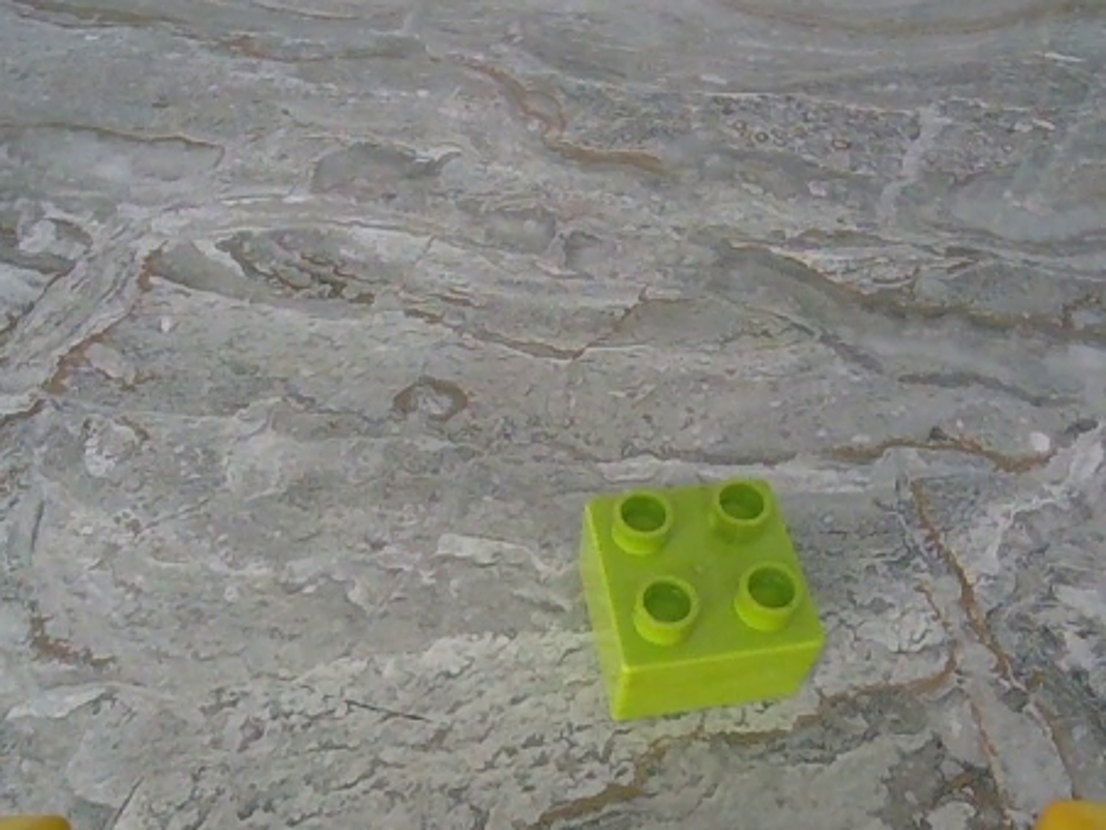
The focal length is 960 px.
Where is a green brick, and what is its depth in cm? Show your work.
Location: (693, 579)
Endpoints: (686, 488), (717, 706)
Size in the image = √((717 - 686)² + (706 - 488)²) = 220 px
Actual size ≈ 3.6 cm
Distance from the camera = focal length · actual size / size in the image = 960 · 3.6 / 220 = 15.7 cm
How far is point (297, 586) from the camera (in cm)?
16.9
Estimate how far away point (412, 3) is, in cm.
28.7
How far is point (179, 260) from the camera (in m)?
0.217
